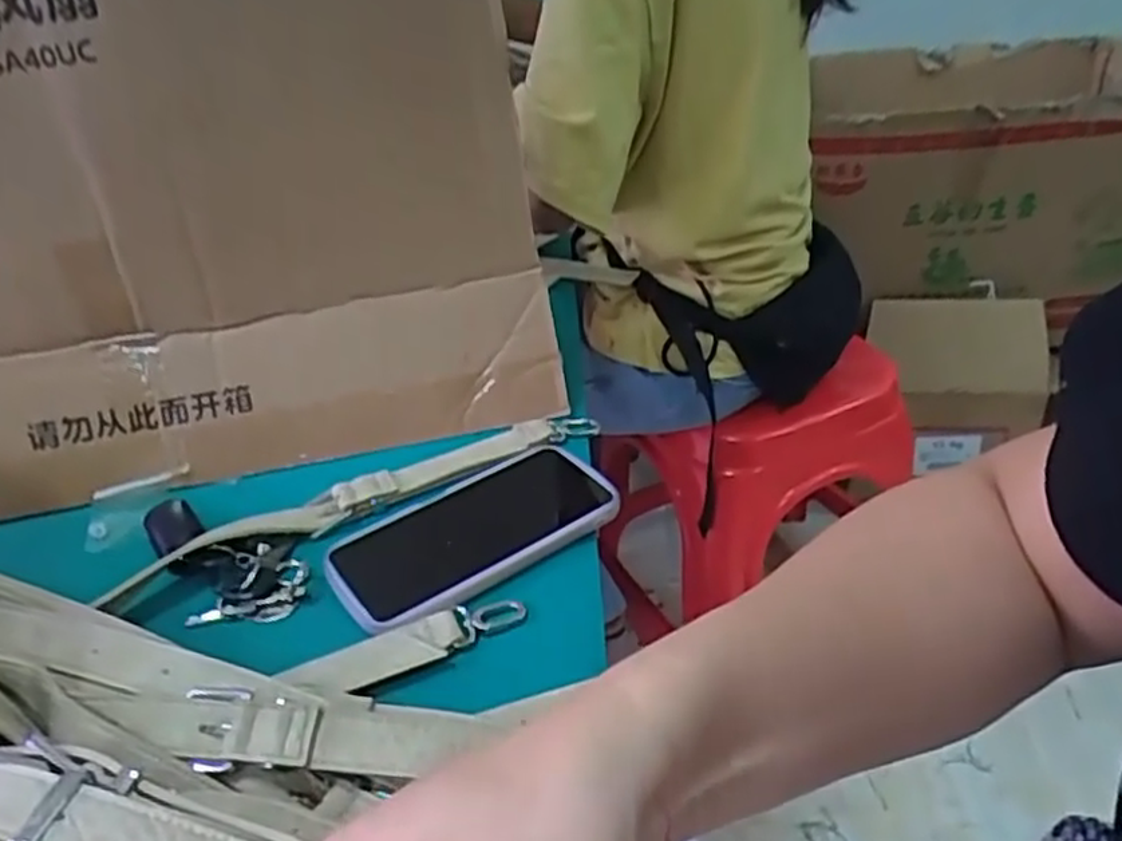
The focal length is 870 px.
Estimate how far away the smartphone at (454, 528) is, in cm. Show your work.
Edge pixels: (340, 600), (601, 475)
Actual size across the view ~ 17.2 cm
Size in pixels = sqrt((601 - 340)**2 + (600 - 475)**2) = 289 px
Distance = focal length * actual size / size in pixels = 870 * 17.2 / 289 = 51.8 cm
